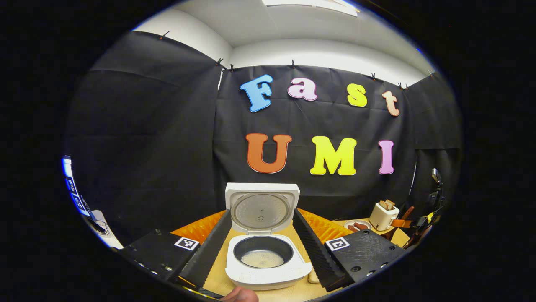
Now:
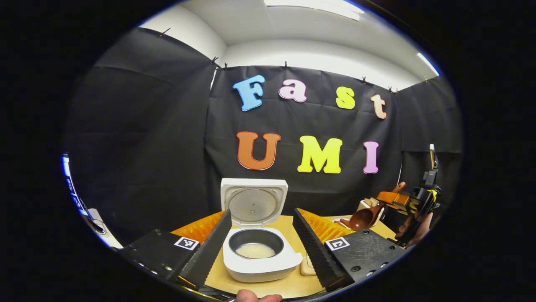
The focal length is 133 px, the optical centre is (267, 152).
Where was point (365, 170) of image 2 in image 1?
[380, 171]
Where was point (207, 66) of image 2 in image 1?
[212, 67]
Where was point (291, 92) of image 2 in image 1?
[301, 91]
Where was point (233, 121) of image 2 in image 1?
[242, 123]
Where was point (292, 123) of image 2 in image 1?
[303, 124]
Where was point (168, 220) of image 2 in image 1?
[176, 224]
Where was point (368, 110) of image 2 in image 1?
[381, 107]
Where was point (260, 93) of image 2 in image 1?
[268, 93]
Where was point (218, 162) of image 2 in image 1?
[228, 166]
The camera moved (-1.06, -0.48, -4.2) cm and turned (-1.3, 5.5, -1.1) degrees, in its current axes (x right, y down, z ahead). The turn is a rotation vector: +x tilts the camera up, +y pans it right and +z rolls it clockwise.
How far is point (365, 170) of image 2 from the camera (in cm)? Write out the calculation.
In image 1: (380, 171)
Lens distortion: too large to triangulate
Depth by eye ≈ 80.5 cm
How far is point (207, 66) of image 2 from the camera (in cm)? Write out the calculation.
In image 1: (212, 67)
Lens distortion: too large to triangulate
Depth by eye ≈ 77.6 cm
